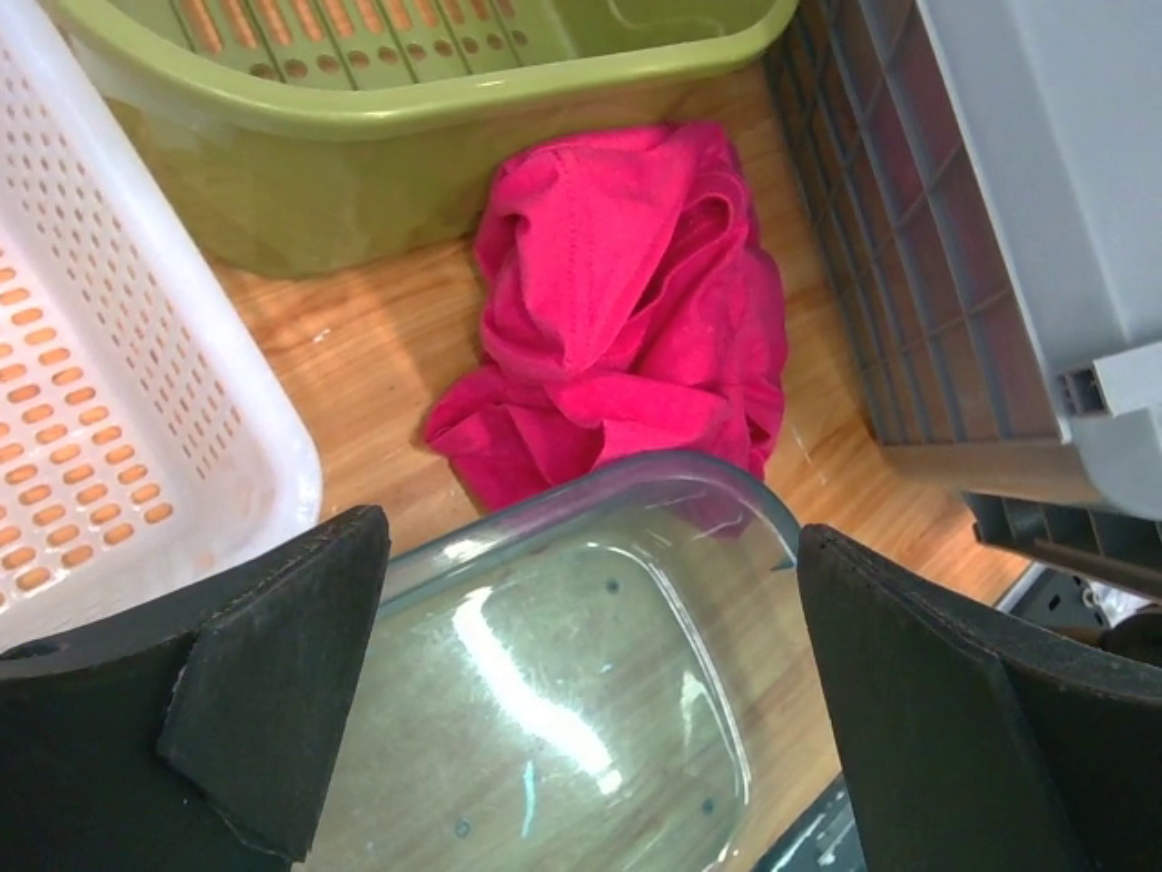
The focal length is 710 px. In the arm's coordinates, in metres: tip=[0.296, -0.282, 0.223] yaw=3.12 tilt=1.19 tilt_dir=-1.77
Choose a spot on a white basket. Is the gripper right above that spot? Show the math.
White basket: at (158, 462)
Where the gripper would land: (450, 577)
Offset right in the image ≈ -0.112 m
Offset up in the image ≈ 0.047 m
Image right, in the arm's axes = (cos(yaw), sin(yaw)) = (cos(3.12), sin(3.12)) = (-1.000, 0.022)
Image up, in the arm's axes = (-sin(yaw), cos(yaw)) = (-0.022, -1.000)
Move = offset right * image right + offset up * image up = -0.112 * (-1.000, 0.022) + 0.047 * (-0.022, -1.000) = (0.111, -0.049) m
Target = tip + move = (0.296, -0.282) + (0.111, -0.049) = (0.407, -0.331) m
Length of the move = sqrt(0.111^2 + (-0.049)^2) = 0.121 m
Lined up (within 0.02 m)? 0.121 >= 0.02, so no
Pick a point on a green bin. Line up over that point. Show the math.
Green bin: at (316, 135)
Where the gripper would land: (450, 577)
Offset right in the image ≈ -0.065 m
Offset up in the image ≈ 0.107 m
Image right, in the arm's axes = (cos(yaw), sin(yaw)) = (cos(3.12), sin(3.12)) = (-1.000, 0.022)
Image up, in the arm's axes = (-sin(yaw), cos(yaw)) = (-0.022, -1.000)
Move = offset right * image right + offset up * image up = -0.065 * (-1.000, 0.022) + 0.107 * (-0.022, -1.000) = (0.063, -0.108) m
Target = tip + move = (0.296, -0.282) + (0.063, -0.108) = (0.359, -0.390) m
Length of the move = sqrt(0.063^2 + (-0.108)^2) = 0.125 m
Lined up before moving (within 0.02 m)? 0.125 >= 0.02, so no
